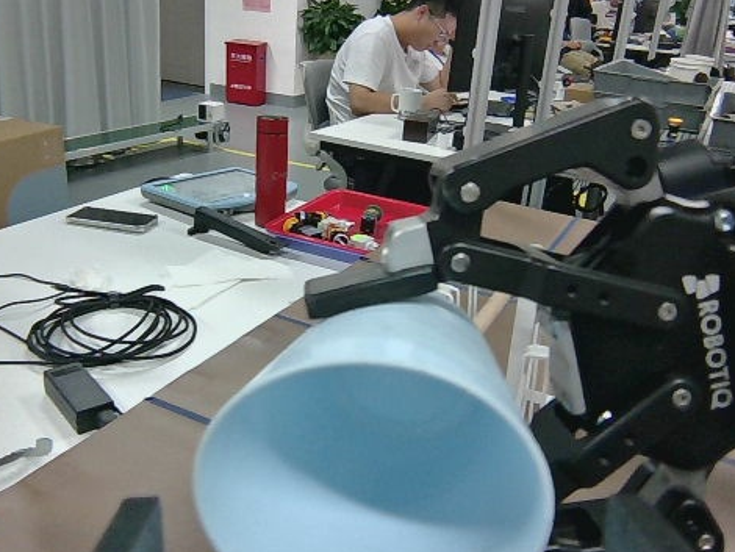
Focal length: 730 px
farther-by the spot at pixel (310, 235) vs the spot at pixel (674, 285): 1.041 meters
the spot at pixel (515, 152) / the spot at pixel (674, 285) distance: 0.070 meters
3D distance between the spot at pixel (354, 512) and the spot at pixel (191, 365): 0.671 meters
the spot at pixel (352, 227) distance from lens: 1.353 meters
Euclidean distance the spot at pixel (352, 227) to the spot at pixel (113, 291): 0.477 meters
